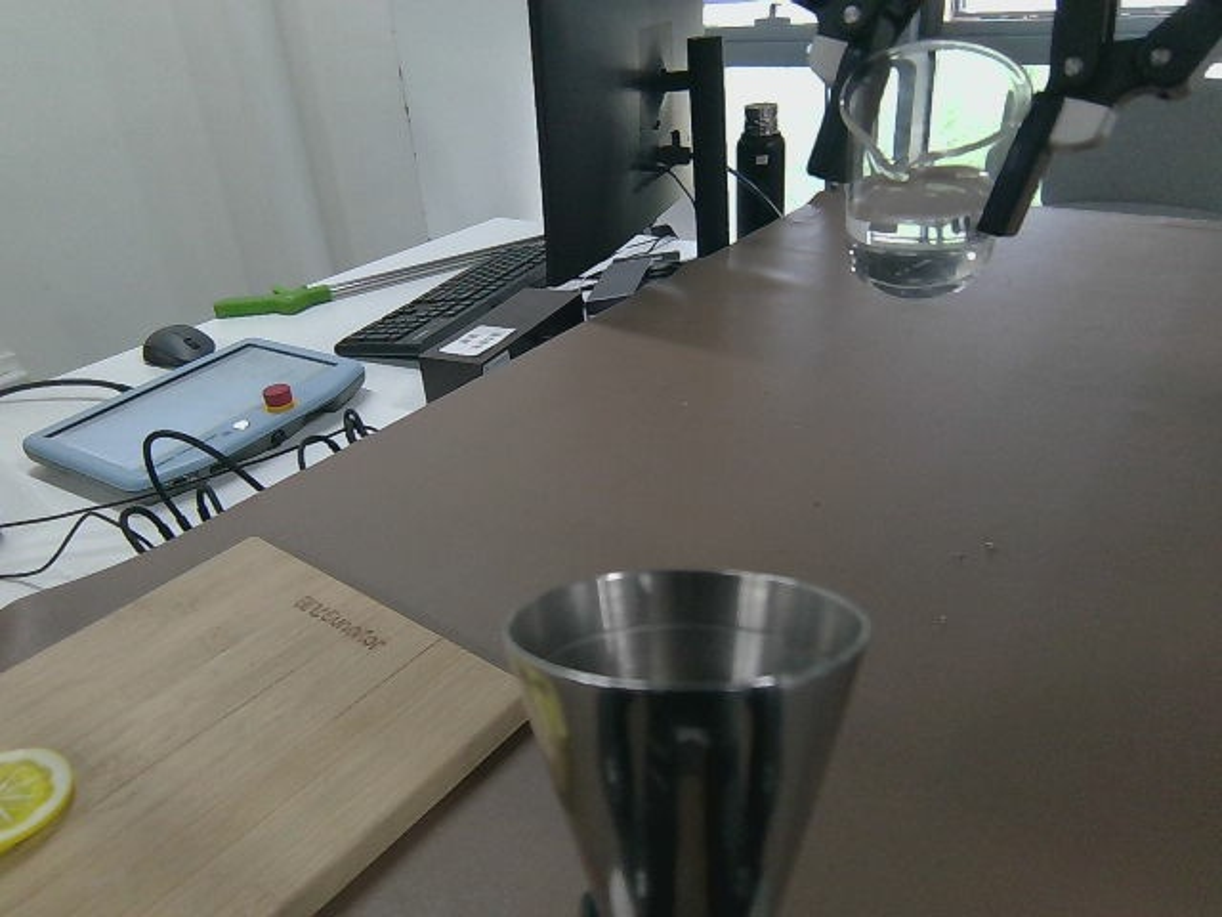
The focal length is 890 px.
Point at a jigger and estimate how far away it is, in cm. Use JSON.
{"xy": [684, 692], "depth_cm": 10.1}
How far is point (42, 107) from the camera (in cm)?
214.8
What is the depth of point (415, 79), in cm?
216.4
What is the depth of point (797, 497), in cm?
57.4
